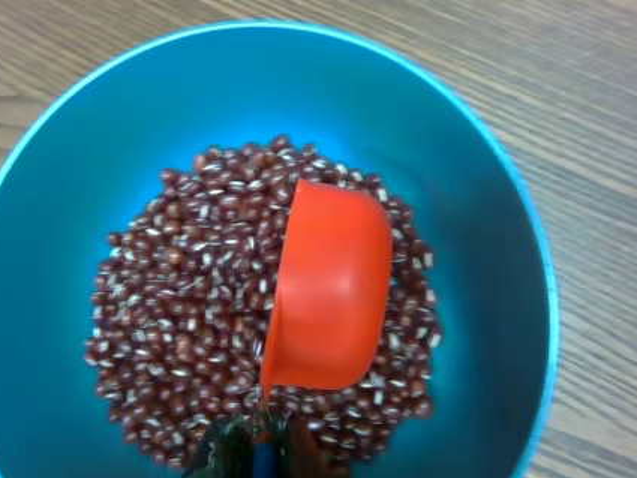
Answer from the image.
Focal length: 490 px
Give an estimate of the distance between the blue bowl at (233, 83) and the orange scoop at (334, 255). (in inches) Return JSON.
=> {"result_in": 2.9}
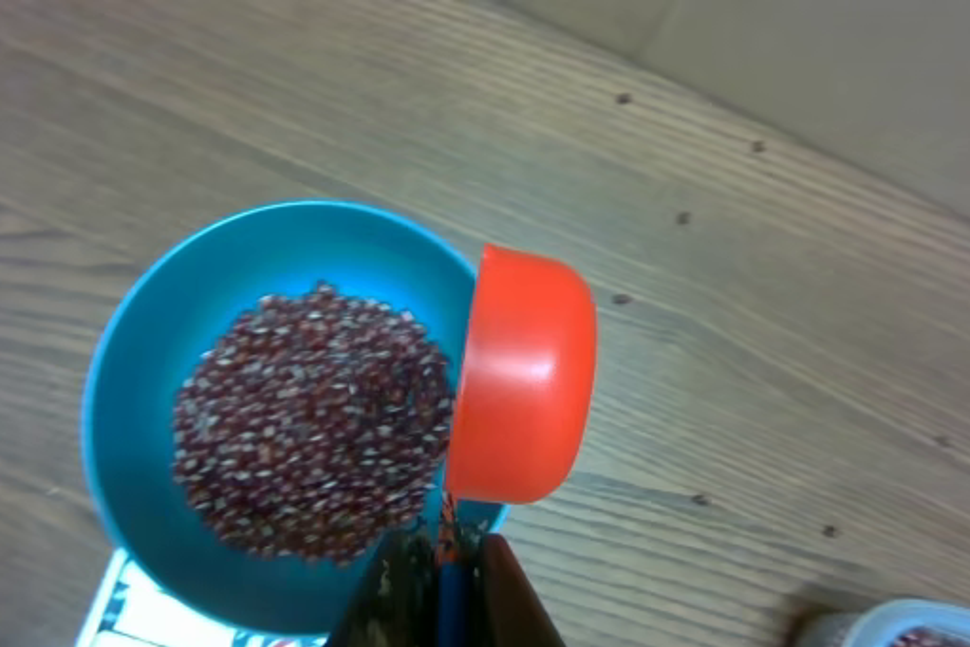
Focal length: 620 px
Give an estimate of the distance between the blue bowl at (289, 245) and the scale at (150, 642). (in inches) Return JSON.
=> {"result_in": 7.7}
